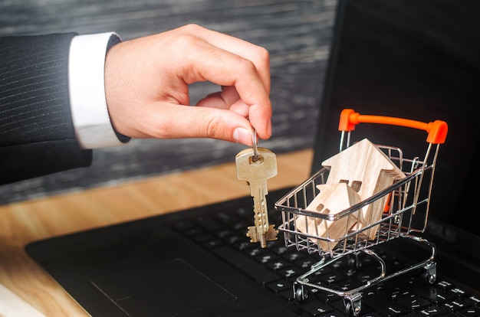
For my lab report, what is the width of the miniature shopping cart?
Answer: Roughly 3.8 in.
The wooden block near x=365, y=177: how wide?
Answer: Around 2.2 in across.
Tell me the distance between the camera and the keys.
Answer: Somewhere near 23.3 in.
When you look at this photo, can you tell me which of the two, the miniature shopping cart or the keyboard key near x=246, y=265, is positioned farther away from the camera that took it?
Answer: The keyboard key is further.
